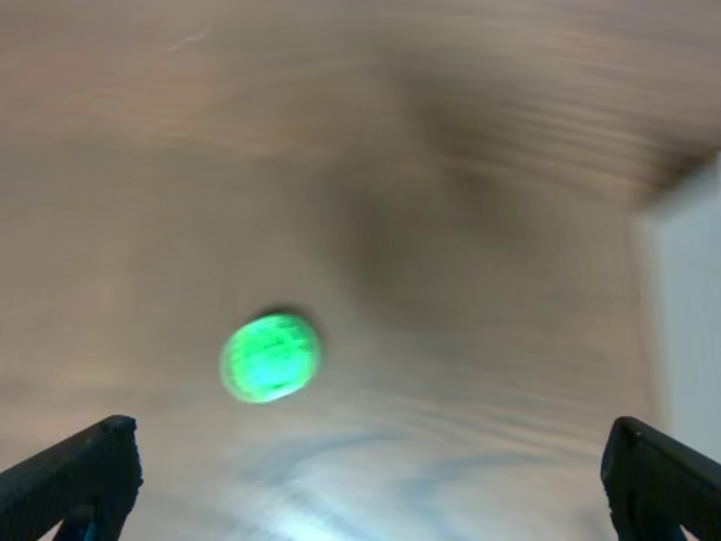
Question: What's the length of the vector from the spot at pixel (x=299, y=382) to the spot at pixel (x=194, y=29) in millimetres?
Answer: About 298 mm

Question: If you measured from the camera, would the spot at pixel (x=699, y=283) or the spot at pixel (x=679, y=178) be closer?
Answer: The spot at pixel (x=699, y=283)

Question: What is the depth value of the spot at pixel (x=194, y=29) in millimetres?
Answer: About 398 mm

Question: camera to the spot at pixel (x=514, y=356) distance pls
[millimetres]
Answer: About 328 mm

